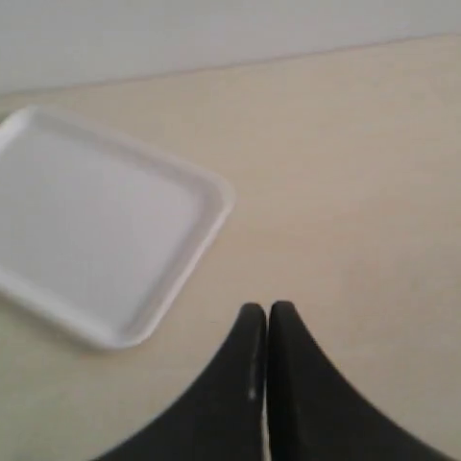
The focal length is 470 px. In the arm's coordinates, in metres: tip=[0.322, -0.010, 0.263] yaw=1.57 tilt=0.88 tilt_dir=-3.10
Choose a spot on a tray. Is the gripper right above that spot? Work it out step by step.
Tray: at (80, 220)
Spot straight below the gripper: (275, 436)
Error right in the picture ≈ -0.186 m
Error up in the picture ≈ 0.185 m
Picture right, in the arm's axes = (cos(yaw), sin(yaw)) = (cos(1.57), sin(1.57)) = (0.001, 1.000)
Picture up, in the arm's axes = (-sin(yaw), cos(yaw)) = (-1.000, 0.001)
Move = error right × picture right + error up × picture up = -0.186 × (0.001, 1.000) + 0.185 × (-1.000, 0.001) = (-0.185, -0.186) m
Target = tip + move = (0.322, -0.010) + (-0.185, -0.186) = (0.137, -0.196) m
Distance to move = √((-0.185)² + (-0.186)²) = 0.262 m
Lined up (within 0.02 m)? 0.262 ≥ 0.02, so no
